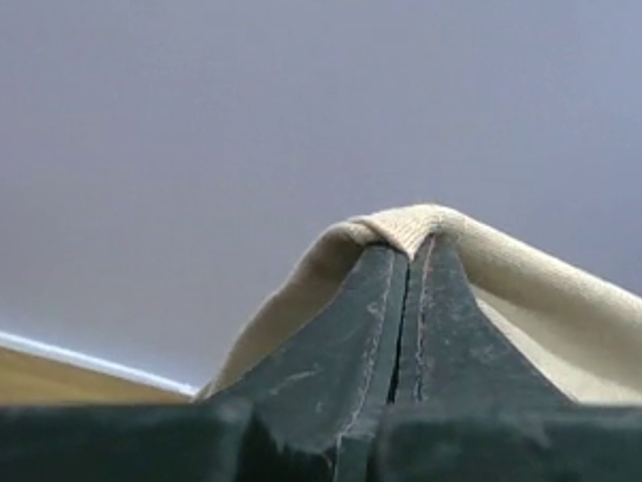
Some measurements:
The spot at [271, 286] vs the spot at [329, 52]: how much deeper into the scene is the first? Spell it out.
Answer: Seven inches.
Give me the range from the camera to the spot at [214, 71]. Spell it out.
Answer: Thirty-three inches.
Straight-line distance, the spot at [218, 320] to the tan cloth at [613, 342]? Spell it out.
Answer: Thirty-four inches.
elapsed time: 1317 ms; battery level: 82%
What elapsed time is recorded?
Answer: The recorded elapsed time is 1317 ms.
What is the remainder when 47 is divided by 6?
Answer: The remainder is 5.
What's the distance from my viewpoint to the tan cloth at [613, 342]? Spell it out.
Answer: Eight inches.
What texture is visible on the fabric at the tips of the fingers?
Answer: A fine ribbed weave
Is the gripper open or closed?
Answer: The gripper is closed, with its two fingers nearly touching each other.
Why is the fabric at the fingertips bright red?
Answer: The fabric is not bright red; it is beige.
